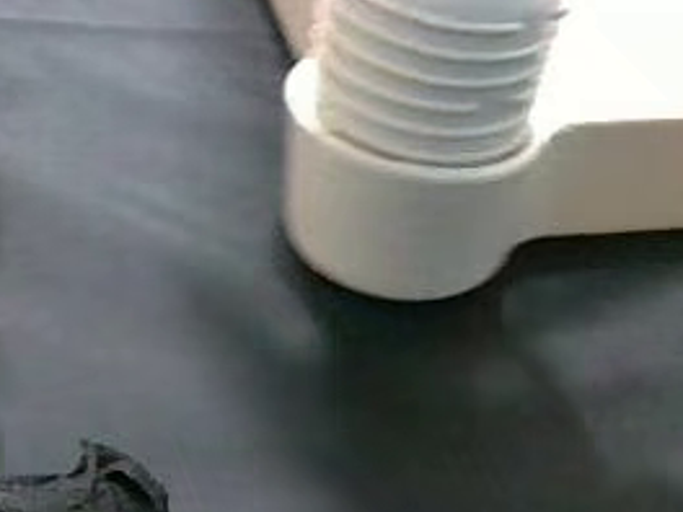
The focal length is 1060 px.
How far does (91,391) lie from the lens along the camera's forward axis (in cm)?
19.5

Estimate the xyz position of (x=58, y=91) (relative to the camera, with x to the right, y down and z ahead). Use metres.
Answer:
(-0.069, -0.039, 0.270)

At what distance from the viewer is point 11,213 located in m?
0.231

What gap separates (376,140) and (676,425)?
0.084 meters

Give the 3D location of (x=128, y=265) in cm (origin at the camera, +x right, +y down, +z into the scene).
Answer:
(-4.4, 0.3, 22.3)

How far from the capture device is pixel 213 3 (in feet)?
1.040

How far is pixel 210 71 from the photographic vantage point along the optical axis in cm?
28.8

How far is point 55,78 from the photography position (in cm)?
27.5

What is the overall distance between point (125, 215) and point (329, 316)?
5.2 centimetres

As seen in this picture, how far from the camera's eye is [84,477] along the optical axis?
90mm

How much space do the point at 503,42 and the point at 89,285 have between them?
95 millimetres

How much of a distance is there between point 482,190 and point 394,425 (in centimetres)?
5.1

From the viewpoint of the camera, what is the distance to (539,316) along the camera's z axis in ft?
0.752

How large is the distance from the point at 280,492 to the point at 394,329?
0.165 ft

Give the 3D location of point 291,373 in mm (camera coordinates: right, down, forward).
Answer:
(-10, 24, 205)

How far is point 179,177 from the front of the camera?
250mm

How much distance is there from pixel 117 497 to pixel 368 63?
12.8 cm

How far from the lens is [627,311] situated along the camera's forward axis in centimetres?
23.5
